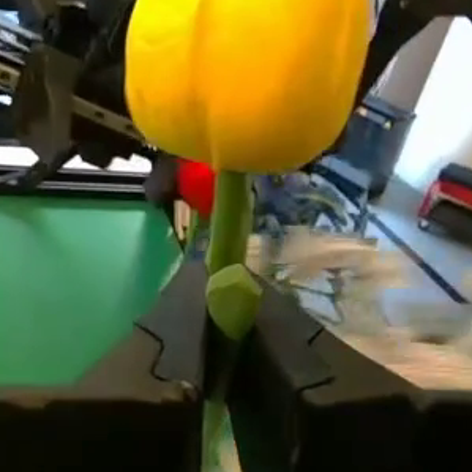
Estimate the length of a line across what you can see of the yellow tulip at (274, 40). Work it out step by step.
True size ≈ 3.7 cm
Edge pixels: (127, 38), (368, 42)
Apparent size = √((368 − 127)² + (42 − 38)²) = 241 px
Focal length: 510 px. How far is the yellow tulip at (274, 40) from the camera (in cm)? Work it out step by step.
Distance = focal length × true size ÷ apparent size = 510 × 3.7 ÷ 241 = 7.8 cm
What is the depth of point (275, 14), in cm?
7.1
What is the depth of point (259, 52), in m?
0.072
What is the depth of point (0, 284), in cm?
62.2
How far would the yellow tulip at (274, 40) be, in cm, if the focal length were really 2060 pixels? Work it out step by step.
Distance = focal length × true size ÷ apparent size = 2060 × 3.7 ÷ 241 = 31.6 cm
